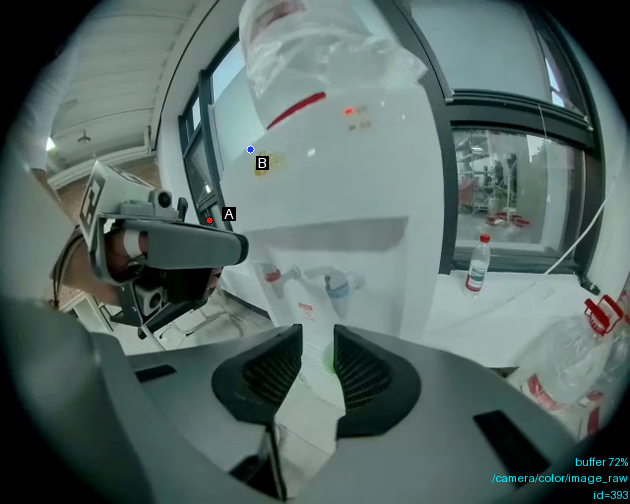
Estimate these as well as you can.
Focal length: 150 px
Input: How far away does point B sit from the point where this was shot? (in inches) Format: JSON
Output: {"estimate_in": 6.1}
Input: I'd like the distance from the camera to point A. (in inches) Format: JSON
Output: {"estimate_in": 69.8}
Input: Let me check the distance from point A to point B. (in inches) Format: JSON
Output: {"estimate_in": 85.6}
